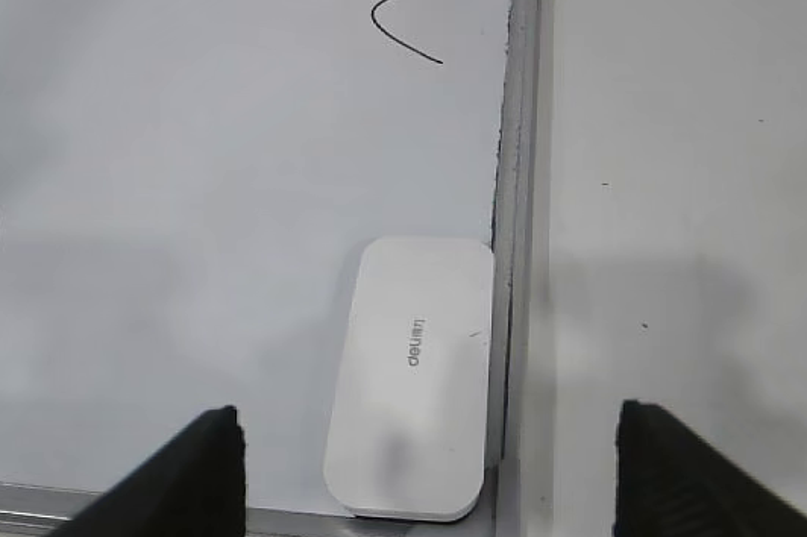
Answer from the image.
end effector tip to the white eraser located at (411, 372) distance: 7.5 inches
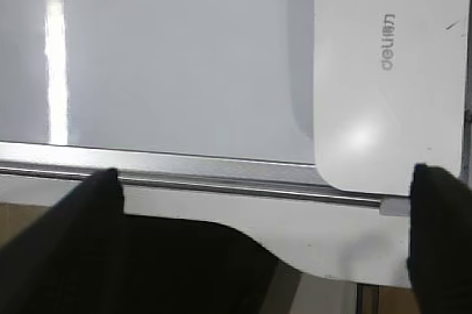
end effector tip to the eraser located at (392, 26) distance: 5.3 inches
